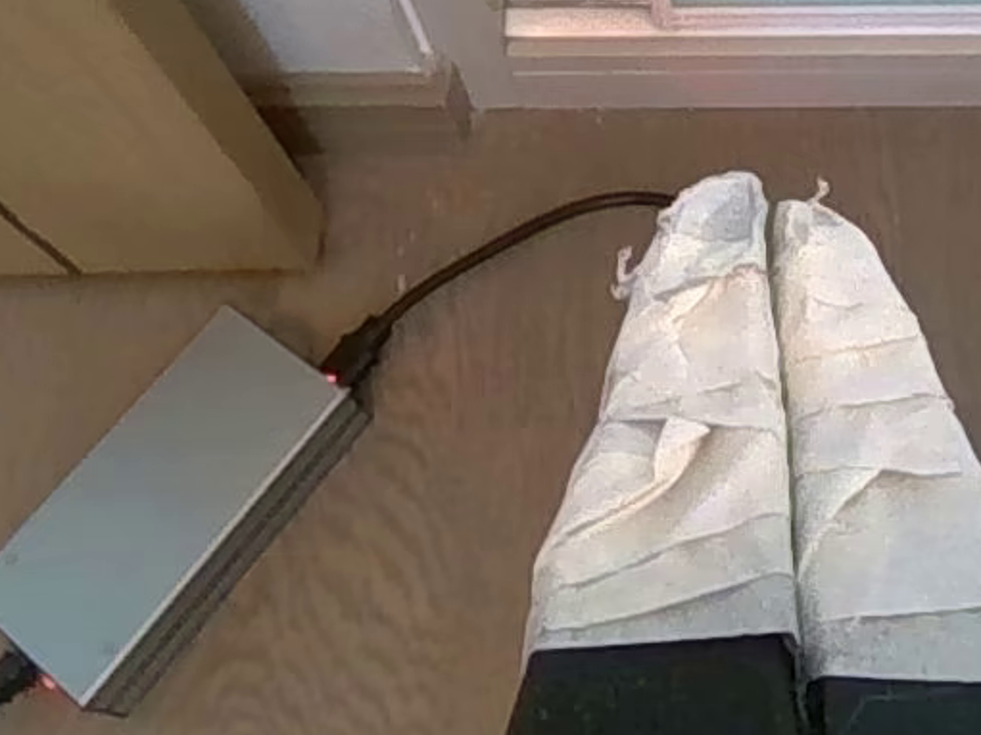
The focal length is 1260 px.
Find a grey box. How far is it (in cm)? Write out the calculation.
Location: (102, 588)
Opposite edges: (36, 661), (303, 361)
Span in the image = √((303 − 36)² + (661 − 361)²) = 402 px
Real span ≈ 20.4 cm
Distance from the camera = focal length × real span ÷ span in the image = 1260 × 20.4 ÷ 402 = 63.9 cm
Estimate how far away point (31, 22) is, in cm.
53.3
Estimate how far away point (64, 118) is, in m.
0.607
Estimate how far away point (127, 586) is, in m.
0.657
